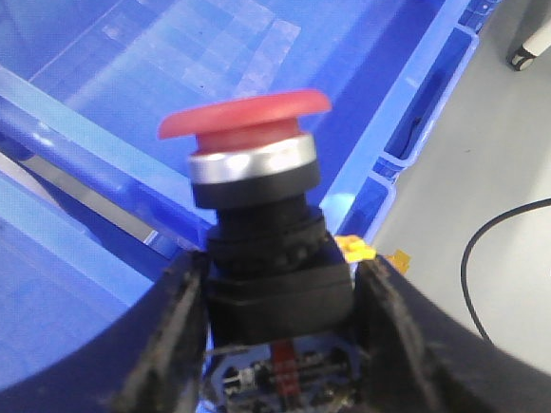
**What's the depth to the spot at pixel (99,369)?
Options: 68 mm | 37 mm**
68 mm

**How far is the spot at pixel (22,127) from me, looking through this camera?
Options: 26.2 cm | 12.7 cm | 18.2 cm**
26.2 cm

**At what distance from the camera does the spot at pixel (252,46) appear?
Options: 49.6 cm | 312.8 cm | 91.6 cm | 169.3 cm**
49.6 cm

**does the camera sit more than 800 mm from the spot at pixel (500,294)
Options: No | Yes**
Yes

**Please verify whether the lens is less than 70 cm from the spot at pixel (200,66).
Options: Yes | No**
Yes

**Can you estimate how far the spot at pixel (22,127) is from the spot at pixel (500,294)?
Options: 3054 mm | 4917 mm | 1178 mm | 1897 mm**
1178 mm

